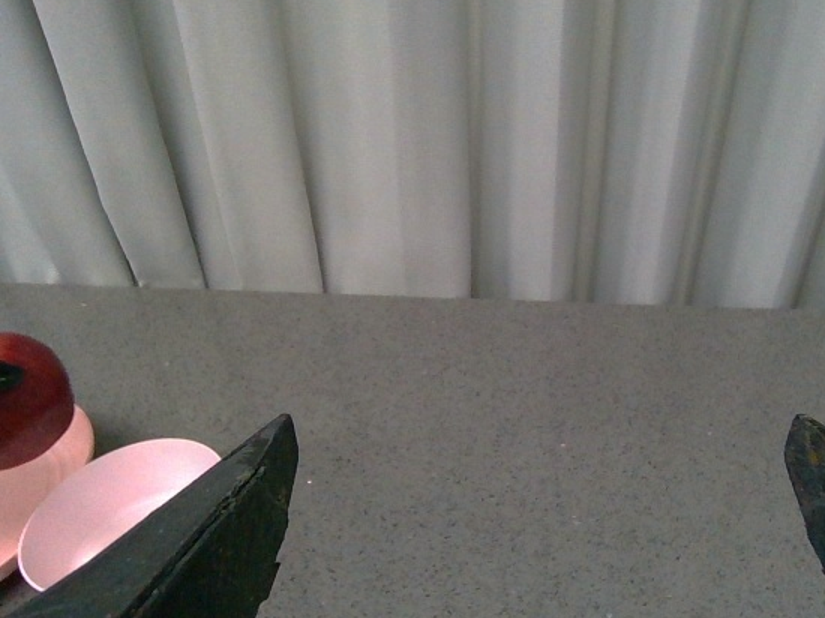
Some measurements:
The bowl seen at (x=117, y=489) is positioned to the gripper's left.
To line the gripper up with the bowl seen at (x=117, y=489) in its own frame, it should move 0.27 meters to the left and 0.26 meters down.
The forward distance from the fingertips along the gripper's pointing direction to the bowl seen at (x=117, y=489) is 0.22 meters.
